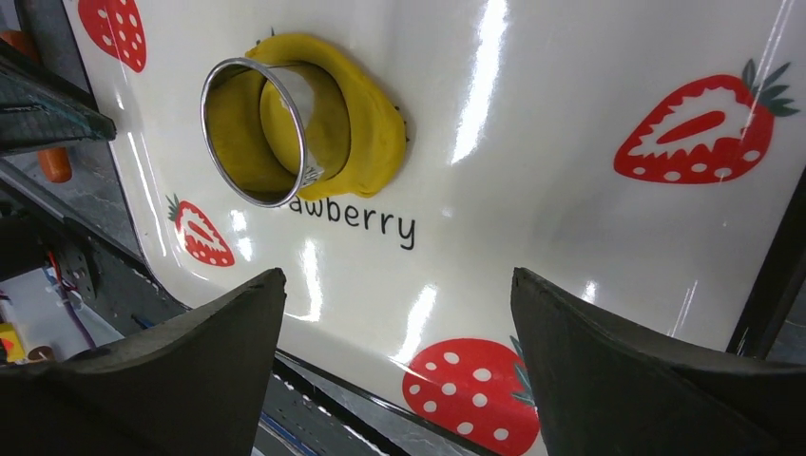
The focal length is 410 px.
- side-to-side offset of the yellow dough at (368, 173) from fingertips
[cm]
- 1.3cm to the left.
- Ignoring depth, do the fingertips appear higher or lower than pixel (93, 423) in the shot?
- Higher.
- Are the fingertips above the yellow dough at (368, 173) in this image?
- No.
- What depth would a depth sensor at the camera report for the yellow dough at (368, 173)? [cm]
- 18.1cm.
